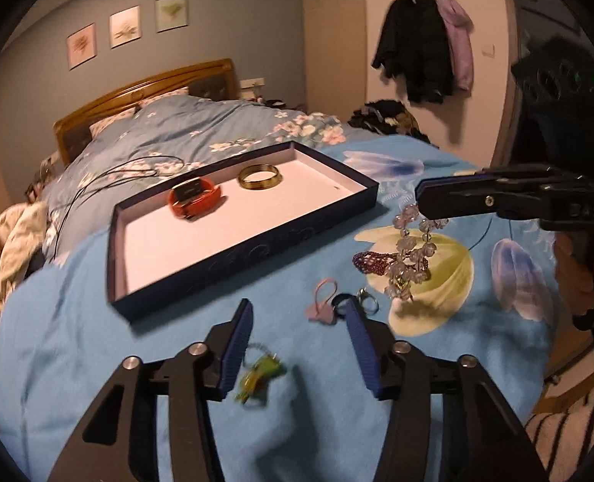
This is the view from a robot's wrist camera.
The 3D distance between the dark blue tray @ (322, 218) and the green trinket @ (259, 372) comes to 14.9 cm.
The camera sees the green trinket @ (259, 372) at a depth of 12.9 cm.
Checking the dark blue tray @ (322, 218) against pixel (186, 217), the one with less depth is the dark blue tray @ (322, 218).
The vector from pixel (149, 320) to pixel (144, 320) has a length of 0.6 cm.
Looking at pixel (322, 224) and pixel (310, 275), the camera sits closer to pixel (310, 275).
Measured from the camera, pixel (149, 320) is 16.3 cm away.
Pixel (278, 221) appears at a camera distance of 25.6 cm.
